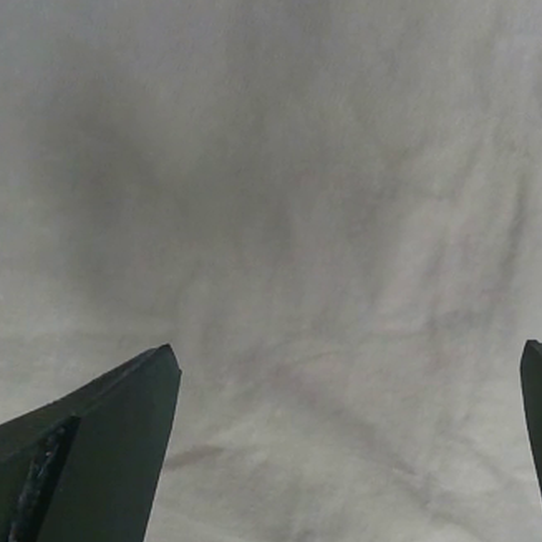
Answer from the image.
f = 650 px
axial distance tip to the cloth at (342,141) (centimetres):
7
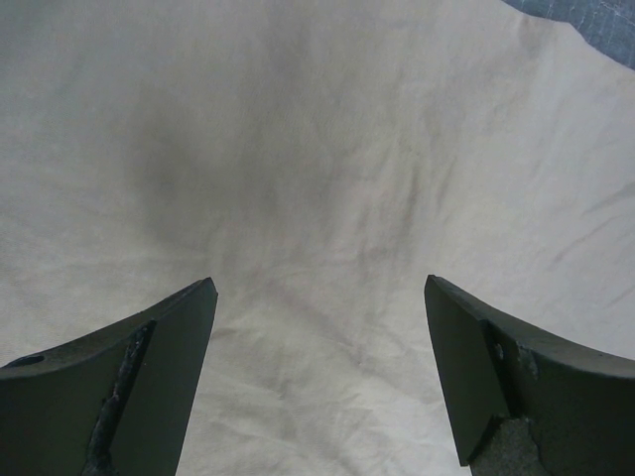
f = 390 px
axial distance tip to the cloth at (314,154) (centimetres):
7
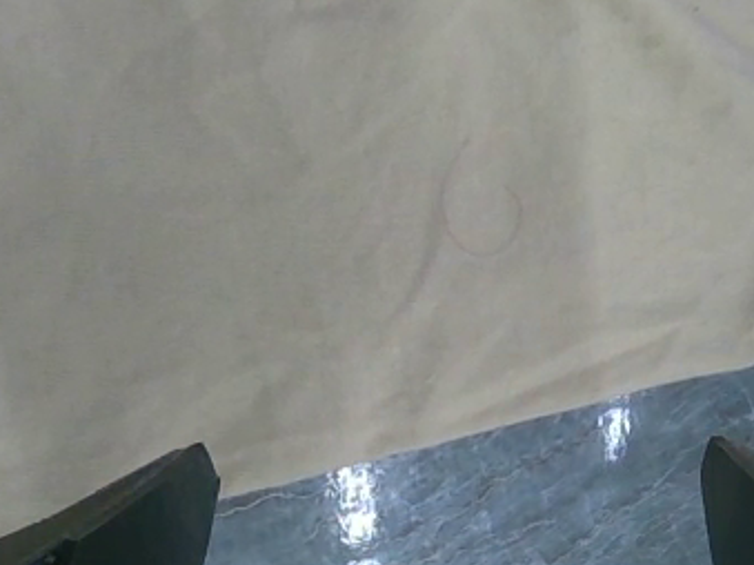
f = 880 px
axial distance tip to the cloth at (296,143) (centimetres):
9
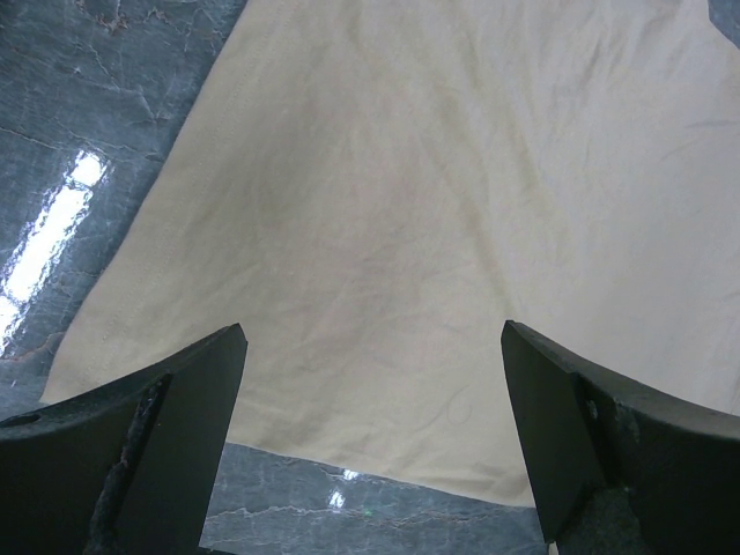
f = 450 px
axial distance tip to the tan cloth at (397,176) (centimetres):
15
